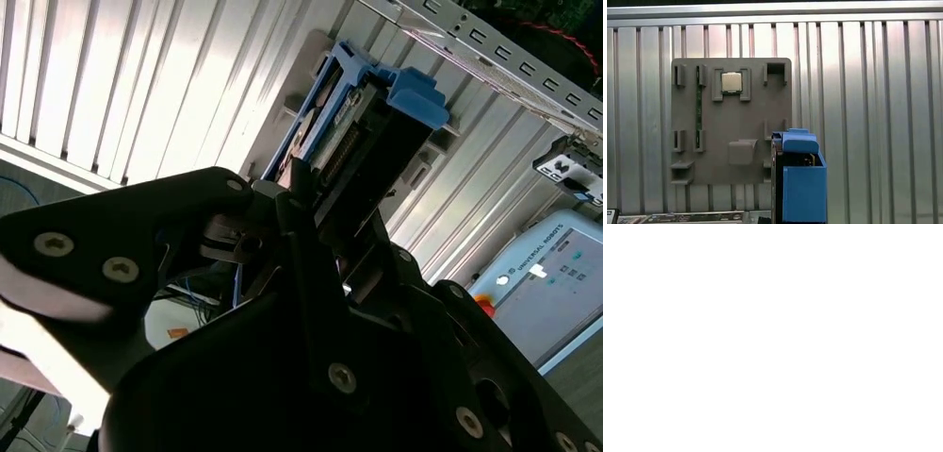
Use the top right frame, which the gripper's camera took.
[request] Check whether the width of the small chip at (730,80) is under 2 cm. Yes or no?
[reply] No
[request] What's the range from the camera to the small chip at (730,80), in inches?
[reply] Roughly 17.5 in
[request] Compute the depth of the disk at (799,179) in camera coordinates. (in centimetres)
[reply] Roughly 12.0 cm
